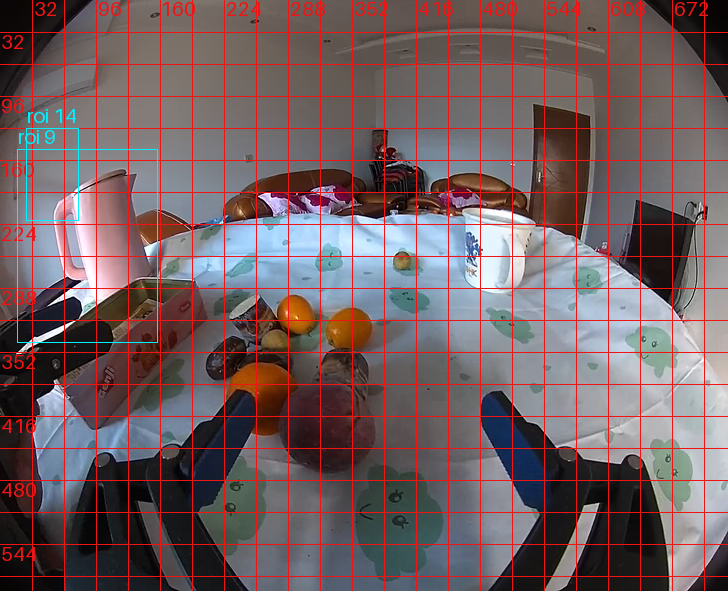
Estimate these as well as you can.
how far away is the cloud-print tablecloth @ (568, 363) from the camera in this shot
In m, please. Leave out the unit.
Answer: 0.206
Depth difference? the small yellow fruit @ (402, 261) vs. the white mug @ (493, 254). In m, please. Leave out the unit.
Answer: 0.086
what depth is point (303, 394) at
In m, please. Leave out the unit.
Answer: 0.135
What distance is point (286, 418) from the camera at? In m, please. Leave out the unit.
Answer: 0.129
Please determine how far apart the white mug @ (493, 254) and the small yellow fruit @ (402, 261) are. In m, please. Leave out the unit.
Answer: 0.134
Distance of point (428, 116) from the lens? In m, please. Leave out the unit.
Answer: 3.513
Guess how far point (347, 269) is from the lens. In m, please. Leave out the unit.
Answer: 0.409
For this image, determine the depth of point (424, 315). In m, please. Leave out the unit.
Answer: 0.285
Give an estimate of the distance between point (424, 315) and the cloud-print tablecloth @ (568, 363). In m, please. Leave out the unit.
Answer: 0.155
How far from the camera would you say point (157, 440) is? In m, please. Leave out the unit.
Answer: 0.143
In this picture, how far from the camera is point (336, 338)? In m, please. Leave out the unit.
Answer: 0.228
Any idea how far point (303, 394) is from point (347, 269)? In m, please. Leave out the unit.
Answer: 0.294
